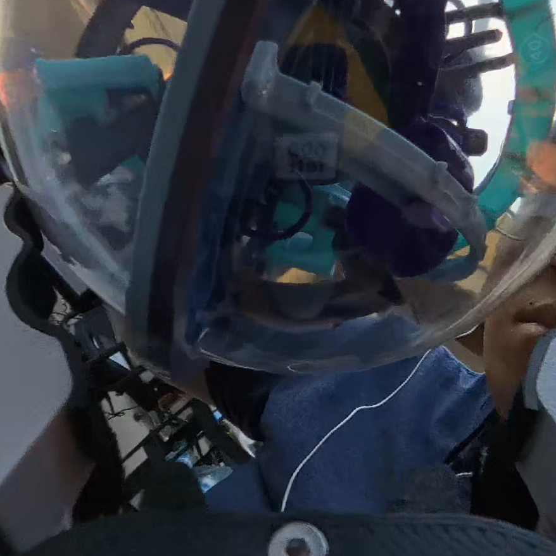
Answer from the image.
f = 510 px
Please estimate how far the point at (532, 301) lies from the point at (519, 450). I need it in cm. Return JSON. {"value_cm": 16.4}
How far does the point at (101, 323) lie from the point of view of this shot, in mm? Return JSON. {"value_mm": 2481}
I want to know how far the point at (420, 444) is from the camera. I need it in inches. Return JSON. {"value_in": 13.9}
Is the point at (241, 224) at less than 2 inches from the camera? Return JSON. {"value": false}
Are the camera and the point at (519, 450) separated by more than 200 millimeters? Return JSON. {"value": false}
